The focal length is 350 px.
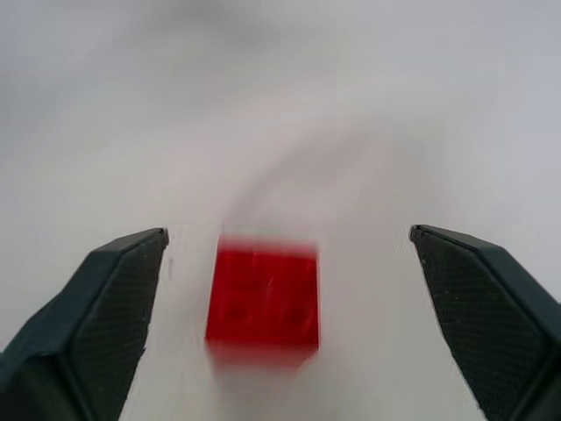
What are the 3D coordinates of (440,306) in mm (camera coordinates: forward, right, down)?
(87, 42, 25)

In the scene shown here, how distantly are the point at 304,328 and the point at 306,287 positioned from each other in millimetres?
12

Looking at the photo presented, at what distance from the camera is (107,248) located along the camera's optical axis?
7.7 centimetres

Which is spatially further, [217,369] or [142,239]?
[217,369]

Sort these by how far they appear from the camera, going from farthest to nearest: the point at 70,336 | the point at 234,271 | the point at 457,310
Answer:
1. the point at 234,271
2. the point at 457,310
3. the point at 70,336

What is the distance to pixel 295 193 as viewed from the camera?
17.0cm

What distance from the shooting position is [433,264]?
0.09m

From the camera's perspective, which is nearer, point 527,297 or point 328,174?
point 527,297

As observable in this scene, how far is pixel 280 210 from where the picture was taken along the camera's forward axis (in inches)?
6.41

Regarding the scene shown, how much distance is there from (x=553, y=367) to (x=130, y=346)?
79mm

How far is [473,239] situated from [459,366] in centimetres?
3.0

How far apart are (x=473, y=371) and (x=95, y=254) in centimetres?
8.5

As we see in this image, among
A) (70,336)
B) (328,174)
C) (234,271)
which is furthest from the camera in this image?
(328,174)

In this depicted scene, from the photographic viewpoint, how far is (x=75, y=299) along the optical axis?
62 millimetres

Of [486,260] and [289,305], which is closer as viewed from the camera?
[486,260]

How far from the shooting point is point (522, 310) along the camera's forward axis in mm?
61

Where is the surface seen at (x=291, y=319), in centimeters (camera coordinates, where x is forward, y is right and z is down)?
(9.9, 0.5, 3.2)

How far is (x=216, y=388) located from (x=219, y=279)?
0.126ft

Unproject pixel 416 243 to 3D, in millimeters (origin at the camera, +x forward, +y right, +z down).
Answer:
(100, 42, 10)

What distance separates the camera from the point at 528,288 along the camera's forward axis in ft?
0.21

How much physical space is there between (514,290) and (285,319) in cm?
5.7

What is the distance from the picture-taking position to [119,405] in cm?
6.9

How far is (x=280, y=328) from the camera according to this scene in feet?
0.32
